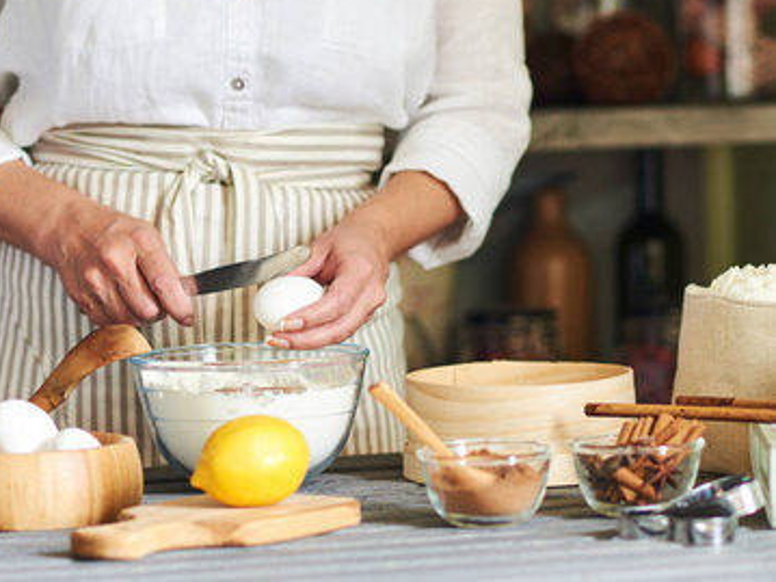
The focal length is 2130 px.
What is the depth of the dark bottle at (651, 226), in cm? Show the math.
Opposite edges: (651, 150), (651, 315)
True size: about 23.0 cm
Size in the image = 315 - 150 = 165 px
Distance = focal length * true size / size in the image = 2130 * 23.0 / 165 = 296.9 cm
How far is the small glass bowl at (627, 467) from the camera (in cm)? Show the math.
Opposite edges: (570, 447), (704, 447)
True size: about 8.8 cm
Size in the image = 704 - 570 = 134 px
Distance = focal length * true size / size in the image = 2130 * 8.8 / 134 = 139.9 cm
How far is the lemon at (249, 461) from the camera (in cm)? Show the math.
Opposite edges: (197, 461), (310, 461)
True size: about 7.4 cm
Size in the image = 310 - 197 = 113 px
Distance = focal length * true size / size in the image = 2130 * 7.4 / 113 = 139.5 cm
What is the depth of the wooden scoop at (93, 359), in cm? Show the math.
Opposite edges: (28, 401), (140, 332)
True size: about 9.6 cm
Size in the image = sqrt((140 - 28)^2 + (401 - 332)^2) = 132 px
Distance = focal length * true size / size in the image = 2130 * 9.6 / 132 = 154.9 cm
